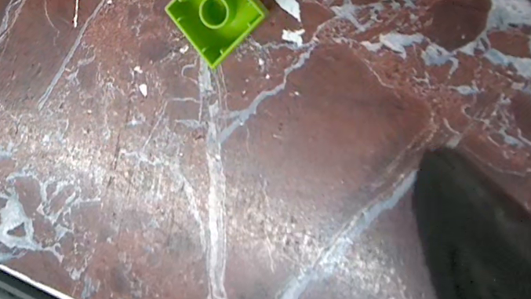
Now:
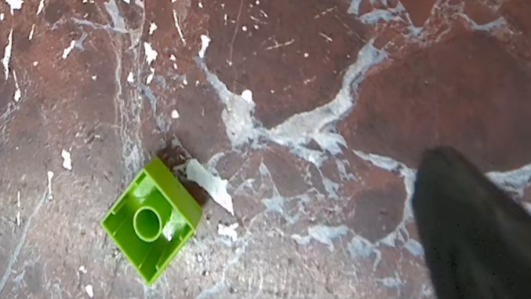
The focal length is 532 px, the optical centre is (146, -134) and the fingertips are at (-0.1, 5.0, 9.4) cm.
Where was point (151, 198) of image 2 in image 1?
out of view
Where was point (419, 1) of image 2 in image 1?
out of view
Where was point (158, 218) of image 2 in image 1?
[225, 7]
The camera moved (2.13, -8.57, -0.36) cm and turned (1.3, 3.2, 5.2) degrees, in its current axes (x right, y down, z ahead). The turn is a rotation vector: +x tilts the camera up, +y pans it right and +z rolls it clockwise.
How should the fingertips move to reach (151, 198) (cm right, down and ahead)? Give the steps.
Same point in image 1: out of view, so can't triangulate
Depth ≈ 24.1 cm
Right of the camera ≈ 0.3 cm
Down from the camera ≈ 14.1 cm
Offset = (right, down, depth) - fingertips = (0.3, 14.1, 24.1) - (-0.1, 5.0, 9.4) = (0.4, 9.1, 14.7) cm
Between the fingers? no
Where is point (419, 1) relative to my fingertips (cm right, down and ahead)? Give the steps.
Same point in image 1: out of view, so can't triangulate
Depth ≈ 23.7 cm
Right of the camera ≈ 12.2 cm
Down from the camera ≈ 5.6 cm
Offset = (right, down, depth) - fingertips = (12.2, 5.6, 23.7) - (-0.1, 5.0, 9.4) = (12.3, 0.6, 14.3) cm
Between the fingers? no
